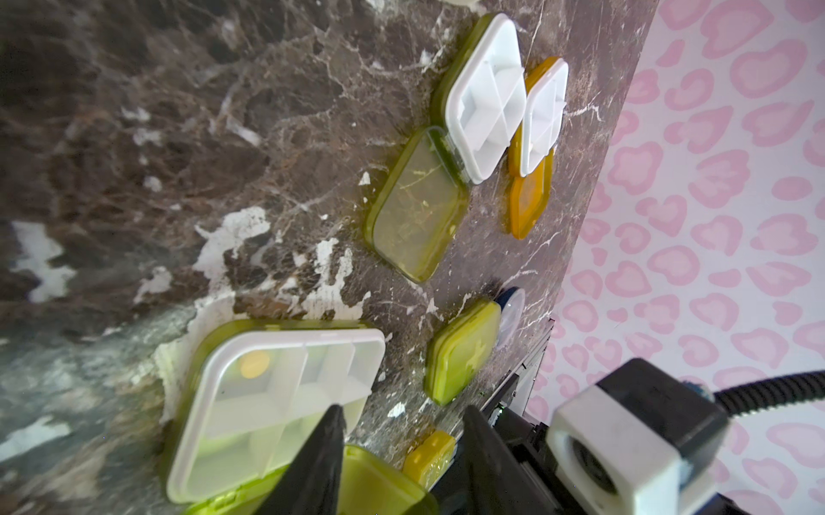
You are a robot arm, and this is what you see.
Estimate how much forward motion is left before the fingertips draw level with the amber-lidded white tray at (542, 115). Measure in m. About 0.177 metres
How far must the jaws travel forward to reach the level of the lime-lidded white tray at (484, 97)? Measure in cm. About 11.4 centimetres
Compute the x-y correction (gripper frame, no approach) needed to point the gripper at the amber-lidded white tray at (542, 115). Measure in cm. 10.6 centimetres right, then 7.9 centimetres up
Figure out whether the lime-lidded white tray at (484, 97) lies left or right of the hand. Right
